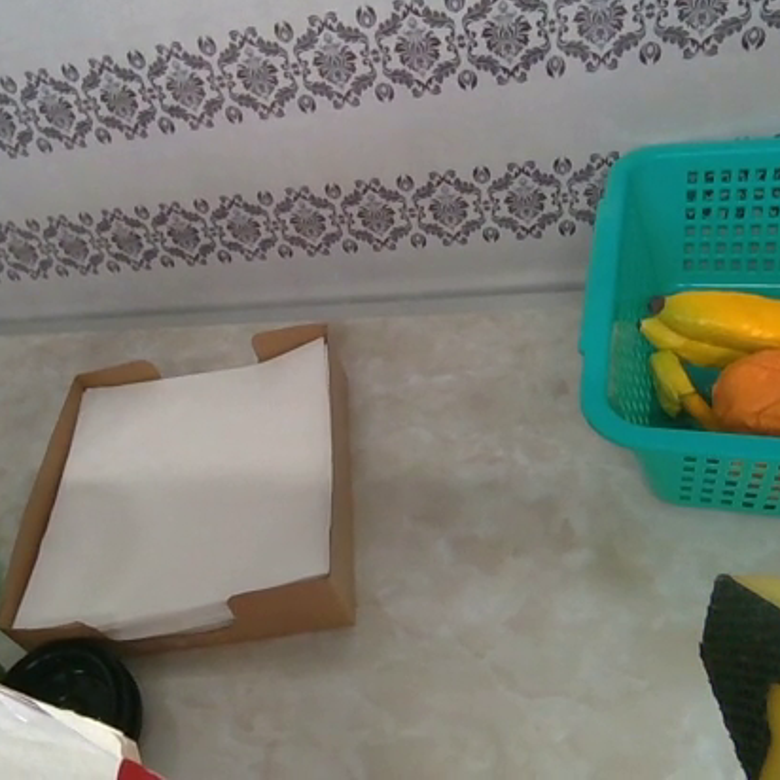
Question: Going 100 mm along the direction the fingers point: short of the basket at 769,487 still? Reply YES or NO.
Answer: YES

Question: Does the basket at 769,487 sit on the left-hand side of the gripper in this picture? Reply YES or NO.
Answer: NO

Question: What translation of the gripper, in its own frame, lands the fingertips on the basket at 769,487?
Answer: right: 221 mm, down: 166 mm and forward: 240 mm

